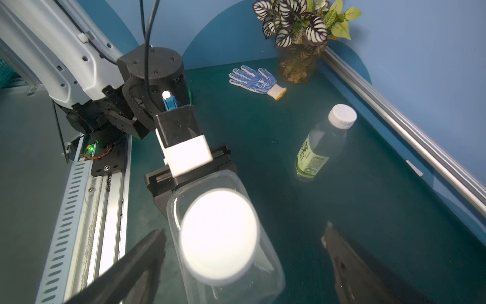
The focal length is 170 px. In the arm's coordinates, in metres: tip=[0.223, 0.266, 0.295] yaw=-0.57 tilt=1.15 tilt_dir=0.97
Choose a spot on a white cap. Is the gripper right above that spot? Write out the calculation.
White cap: pixel (219, 238)
Where the gripper would land: (252, 241)
Gap right in the picture ~ -0.018 m
Gap up in the picture ~ -0.004 m
Picture right, in the arm's axes = (cos(yaw), sin(yaw)) = (cos(-0.57), sin(-0.57)) = (0.842, -0.540)
Picture up, in the arm's axes = (-sin(yaw), cos(yaw)) = (0.540, 0.842)
Move = gap right * picture right + gap up * picture up = -0.018 * (0.842, -0.540) + (-0.004) * (0.540, 0.842) = (-0.017, 0.006) m
New position = tip + move = (0.223, 0.266) + (-0.017, 0.006) = (0.206, 0.272) m
Length of the move = sqrt((-0.017)**2 + 0.006**2) = 0.018 m
Lined up (within 0.02 m)? 0.018 < 0.02, so yes
